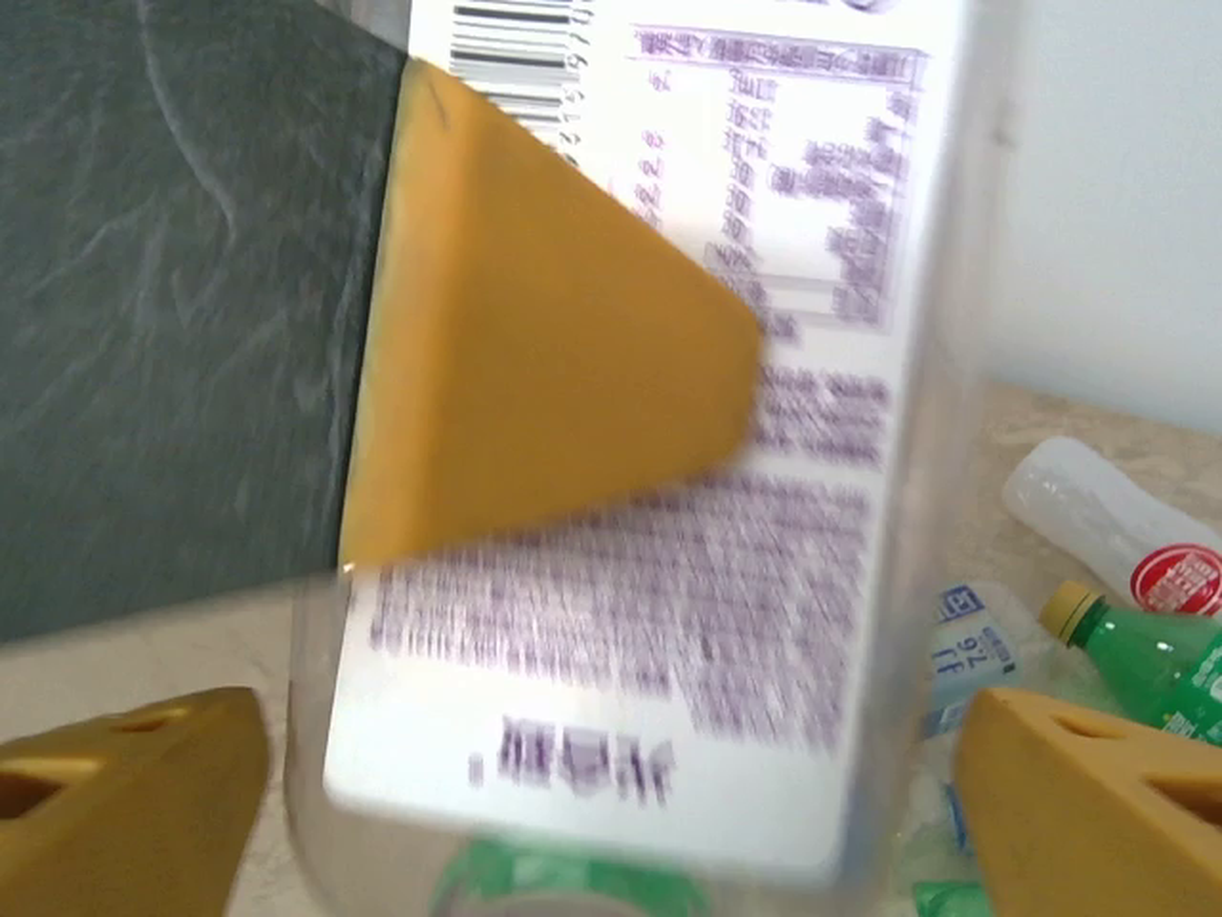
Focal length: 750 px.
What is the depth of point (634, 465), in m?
0.07
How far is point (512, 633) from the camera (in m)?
0.08
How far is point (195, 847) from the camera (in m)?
0.08
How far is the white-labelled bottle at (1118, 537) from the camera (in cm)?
39.9
